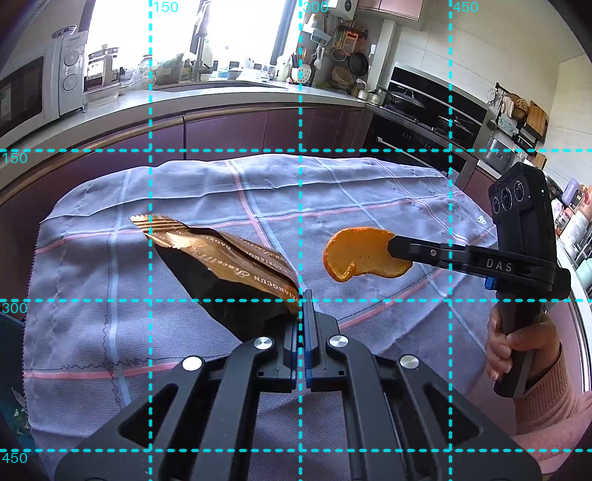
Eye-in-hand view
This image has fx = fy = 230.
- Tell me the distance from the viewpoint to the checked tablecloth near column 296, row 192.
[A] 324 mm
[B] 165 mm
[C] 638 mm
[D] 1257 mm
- A
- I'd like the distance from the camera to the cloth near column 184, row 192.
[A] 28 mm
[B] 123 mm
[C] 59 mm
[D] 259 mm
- D
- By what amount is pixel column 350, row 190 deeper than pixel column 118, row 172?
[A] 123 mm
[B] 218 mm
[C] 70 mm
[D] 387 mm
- A
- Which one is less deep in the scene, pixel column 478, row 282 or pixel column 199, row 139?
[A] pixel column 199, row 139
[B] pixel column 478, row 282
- B
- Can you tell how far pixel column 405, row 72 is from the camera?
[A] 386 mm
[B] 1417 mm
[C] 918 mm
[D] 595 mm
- B
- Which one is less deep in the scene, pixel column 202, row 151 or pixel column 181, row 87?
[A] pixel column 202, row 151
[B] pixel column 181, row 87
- A
